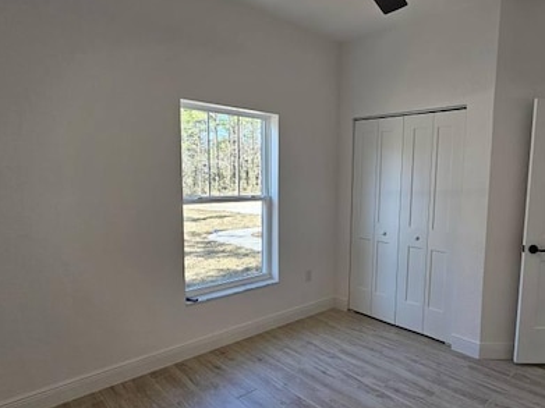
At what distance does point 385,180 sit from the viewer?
344cm

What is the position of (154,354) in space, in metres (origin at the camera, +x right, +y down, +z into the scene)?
(-0.84, 1.14, 2.89)

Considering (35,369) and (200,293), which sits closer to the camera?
(35,369)

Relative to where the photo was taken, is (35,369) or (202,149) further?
(202,149)

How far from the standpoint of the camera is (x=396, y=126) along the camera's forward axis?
3300 mm

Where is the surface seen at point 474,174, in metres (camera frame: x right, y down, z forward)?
(1.68, -0.24, 2.68)

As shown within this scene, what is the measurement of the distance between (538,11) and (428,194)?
1.64 meters

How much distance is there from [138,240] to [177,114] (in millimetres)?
963

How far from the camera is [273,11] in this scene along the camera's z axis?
3.18m

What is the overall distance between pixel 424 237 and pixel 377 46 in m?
1.93

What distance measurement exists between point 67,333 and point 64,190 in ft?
3.03

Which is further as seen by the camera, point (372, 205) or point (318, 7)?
point (372, 205)

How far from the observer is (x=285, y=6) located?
304cm

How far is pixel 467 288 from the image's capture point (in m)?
2.73

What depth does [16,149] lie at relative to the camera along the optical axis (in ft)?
7.78

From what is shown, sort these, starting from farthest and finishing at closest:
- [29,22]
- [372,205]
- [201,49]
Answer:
[372,205] > [201,49] > [29,22]

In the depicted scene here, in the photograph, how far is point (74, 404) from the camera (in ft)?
8.38

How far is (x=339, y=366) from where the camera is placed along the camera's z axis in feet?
8.88

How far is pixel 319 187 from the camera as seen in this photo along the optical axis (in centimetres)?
375

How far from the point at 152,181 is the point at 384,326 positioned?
2.47 metres

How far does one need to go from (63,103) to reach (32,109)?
0.15 m

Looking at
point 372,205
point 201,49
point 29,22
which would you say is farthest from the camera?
point 372,205

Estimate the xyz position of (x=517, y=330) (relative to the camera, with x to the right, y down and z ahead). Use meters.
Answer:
(1.96, 1.02, 2.50)
